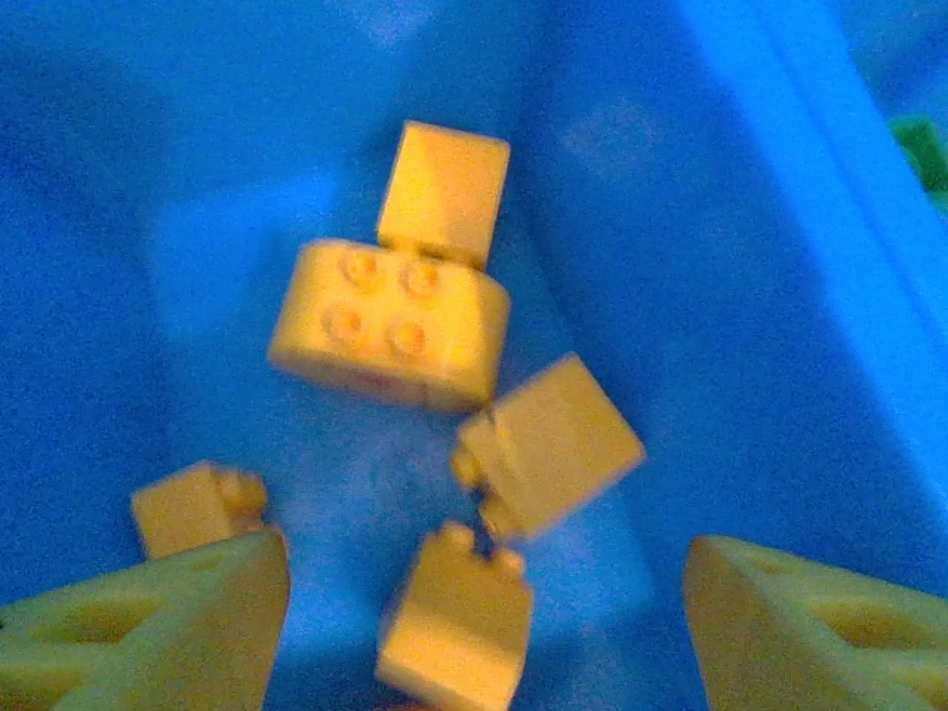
- Which of the yellow lego at <452, 651> or the yellow brick at <442, 200> has the larger y coordinate if y increases downward in the image?
- the yellow lego
- Scanning this photo from bottom to top, which do you reach first, the yellow lego at <452, 651> or the yellow brick at <442, 200>?
- the yellow lego
